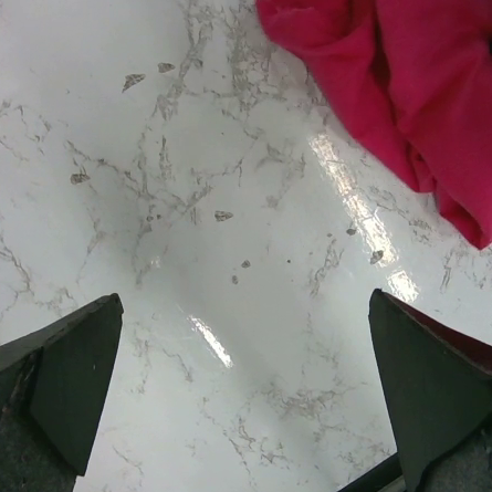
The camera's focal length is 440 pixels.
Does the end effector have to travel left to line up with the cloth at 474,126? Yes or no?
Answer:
no
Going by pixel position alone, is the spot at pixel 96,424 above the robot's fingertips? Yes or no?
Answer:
no
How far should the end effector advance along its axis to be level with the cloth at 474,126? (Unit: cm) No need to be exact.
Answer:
12 centimetres
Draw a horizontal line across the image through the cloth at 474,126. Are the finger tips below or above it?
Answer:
below
